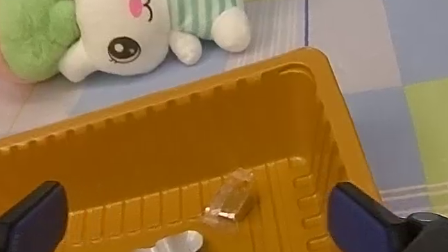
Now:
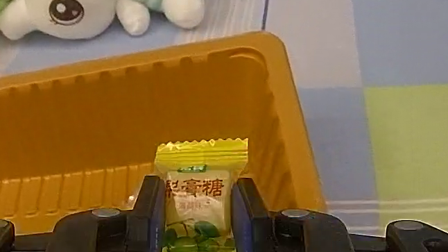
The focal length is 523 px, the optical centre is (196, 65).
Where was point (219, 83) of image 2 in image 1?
[274, 98]
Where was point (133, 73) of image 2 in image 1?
[196, 99]
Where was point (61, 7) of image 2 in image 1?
[119, 47]
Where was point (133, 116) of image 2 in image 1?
[200, 137]
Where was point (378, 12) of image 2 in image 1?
[409, 14]
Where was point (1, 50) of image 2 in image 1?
[65, 92]
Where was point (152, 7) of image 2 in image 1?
[203, 37]
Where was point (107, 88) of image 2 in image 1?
[174, 115]
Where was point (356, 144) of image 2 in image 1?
[402, 137]
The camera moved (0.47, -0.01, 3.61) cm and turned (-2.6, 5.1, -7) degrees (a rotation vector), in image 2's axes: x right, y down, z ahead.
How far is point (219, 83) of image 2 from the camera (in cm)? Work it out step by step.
In image 1: (274, 98)
Lens distortion: small
Without the rotation = (274, 98) rotated by (2.6, -5.1, 7) degrees = (224, 80)
Shift in x = 224 - 219 = 5 px, too small to triangulate
Depth: about 29.2 cm
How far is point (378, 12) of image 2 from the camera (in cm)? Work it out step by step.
In image 1: (409, 14)
Lens distortion: too large to triangulate
Depth: about 41.4 cm
